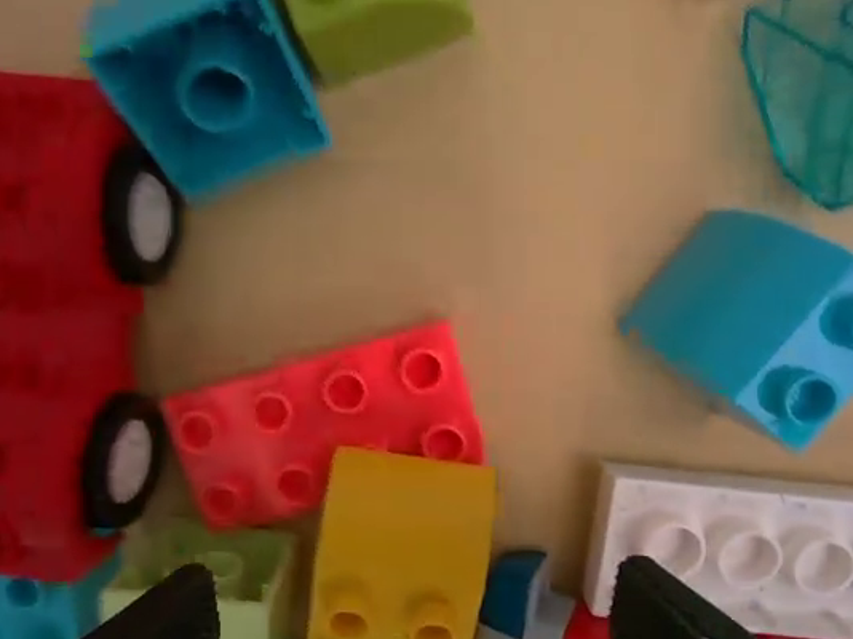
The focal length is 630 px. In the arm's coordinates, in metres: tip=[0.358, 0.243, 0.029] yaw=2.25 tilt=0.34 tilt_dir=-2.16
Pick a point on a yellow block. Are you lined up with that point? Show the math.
Yellow block: pixel (403, 558)
Spot straight below the gripper: (427, 543)
Error right in the image ≈ -0.004 m
Error up in the image ≈ -0.003 m
Image right, in the arm's axes = (cos(yaw), sin(yaw)) = (cos(2.25), sin(2.25)) = (-0.628, 0.778)
Image up, in the arm's axes = (-sin(yaw), cos(yaw)) = (-0.778, -0.628)
Move = error right × image right + error up × image up = -0.004 × (-0.628, 0.778) + (-0.003) × (-0.778, -0.628) = (0.005, -0.001) m
Goal = tip + move = (0.358, 0.243) + (0.005, -0.001) = (0.363, 0.242) m
Length of the move = √(0.005² + (-0.001)²) = 0.005 m
Lined up (within 0.02 m)? 0.005 < 0.02, so yes
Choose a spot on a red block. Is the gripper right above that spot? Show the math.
Red block: pixel (328, 414)
Spot straight below the gripper: (427, 543)
Error right in the image ≈ -0.022 m
Error up in the image ≈ 0.020 m
Image right, in the arm's axes = (cos(yaw), sin(yaw)) = (cos(2.25), sin(2.25)) = (-0.628, 0.778)
Image up, in the arm's axes = (-sin(yaw), cos(yaw)) = (-0.778, -0.628)
Move = error right × image right + error up × image up = -0.022 × (-0.628, 0.778) + 0.020 × (-0.778, -0.628) = (-0.002, -0.030) m
Goal = tip + move = (0.358, 0.243) + (-0.002, -0.030) = (0.356, 0.213) m
Length of the move = √((-0.002)² + (-0.030)²) = 0.030 m
Lined up (within 0.02 m)? 0.030 ≥ 0.02, so no
